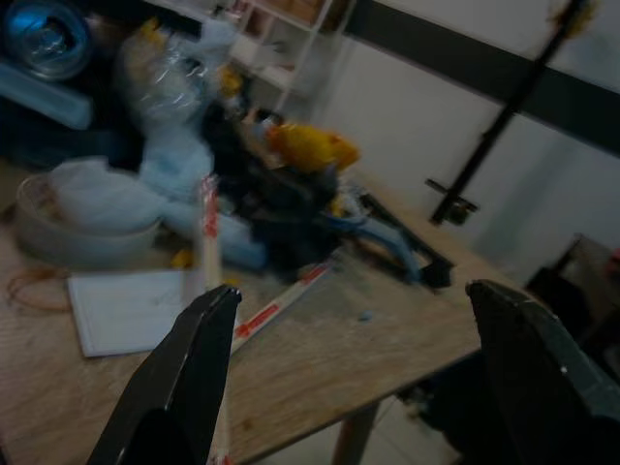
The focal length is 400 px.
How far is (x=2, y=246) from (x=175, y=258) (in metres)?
0.11

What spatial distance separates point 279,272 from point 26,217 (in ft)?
0.63

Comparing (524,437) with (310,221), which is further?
(310,221)

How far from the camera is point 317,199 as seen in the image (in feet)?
1.15

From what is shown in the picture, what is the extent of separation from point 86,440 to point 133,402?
14.9 cm

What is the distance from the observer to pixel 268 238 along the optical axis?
1.116ft

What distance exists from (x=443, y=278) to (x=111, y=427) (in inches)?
16.59

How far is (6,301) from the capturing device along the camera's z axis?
0.23 meters

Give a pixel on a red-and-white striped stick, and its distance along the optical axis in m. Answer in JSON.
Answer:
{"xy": [280, 299], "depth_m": 0.321}

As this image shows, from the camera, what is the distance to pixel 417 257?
1.470 ft

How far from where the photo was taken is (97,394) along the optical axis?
0.20 m

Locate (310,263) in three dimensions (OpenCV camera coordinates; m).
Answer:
(-0.003, 0.030, 0.372)

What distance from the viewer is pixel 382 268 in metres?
0.46

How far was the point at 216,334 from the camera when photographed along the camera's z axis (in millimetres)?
87

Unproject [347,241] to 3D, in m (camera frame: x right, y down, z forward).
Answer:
(0.041, 0.012, 0.483)

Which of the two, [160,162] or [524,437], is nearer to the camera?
[524,437]

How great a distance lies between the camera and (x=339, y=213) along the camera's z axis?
391mm

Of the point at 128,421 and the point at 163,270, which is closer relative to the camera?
the point at 128,421
